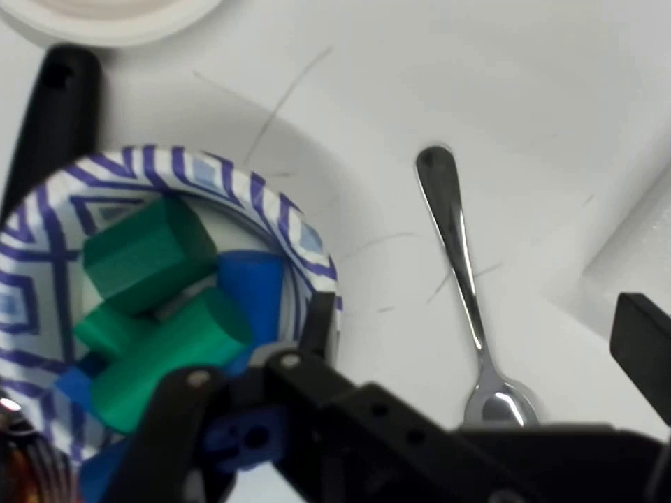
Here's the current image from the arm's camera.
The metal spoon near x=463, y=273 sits 25.0 cm from the camera.
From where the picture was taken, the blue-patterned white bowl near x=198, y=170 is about 21.4 cm away.
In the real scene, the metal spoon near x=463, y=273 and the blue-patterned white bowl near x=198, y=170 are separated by 13.1 cm, point to point.
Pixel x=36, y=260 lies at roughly 23.2 cm from the camera.
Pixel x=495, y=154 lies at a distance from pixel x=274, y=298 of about 12.5 cm.
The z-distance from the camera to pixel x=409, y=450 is 8.0 cm.
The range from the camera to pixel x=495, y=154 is 24.2 cm.
